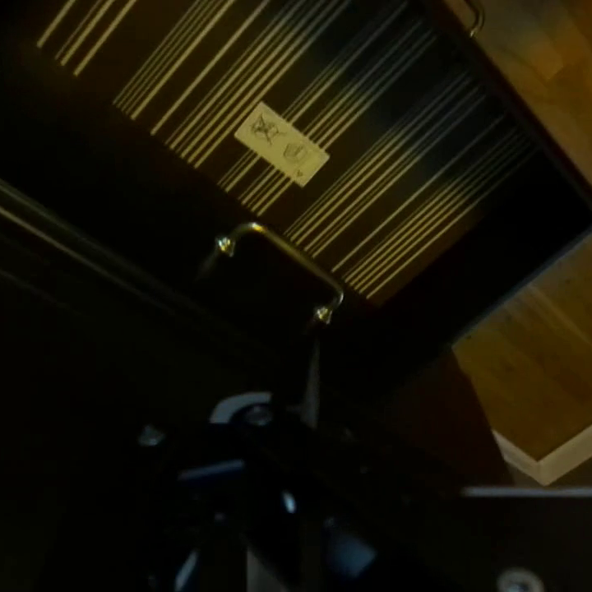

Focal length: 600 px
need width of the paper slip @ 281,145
about 5.0 cm
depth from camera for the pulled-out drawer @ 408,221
about 76.0 cm
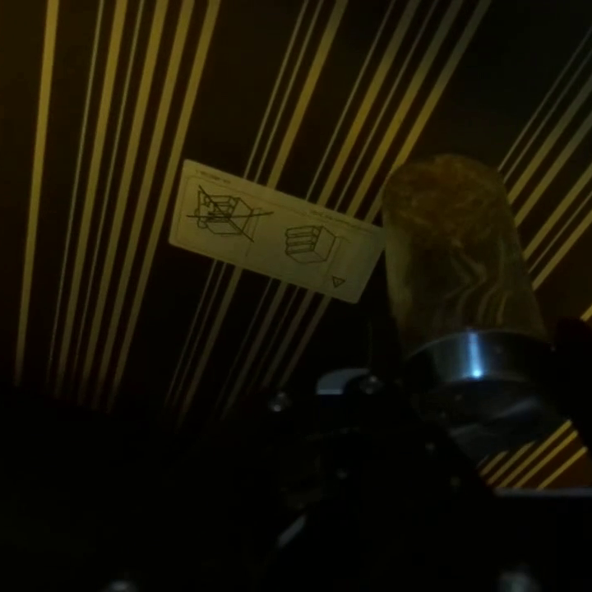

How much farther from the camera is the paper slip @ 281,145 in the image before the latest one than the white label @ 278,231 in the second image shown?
38.6 cm
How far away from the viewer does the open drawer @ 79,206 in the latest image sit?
about 29.0 cm
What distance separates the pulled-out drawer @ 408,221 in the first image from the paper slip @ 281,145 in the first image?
about 18.6 cm
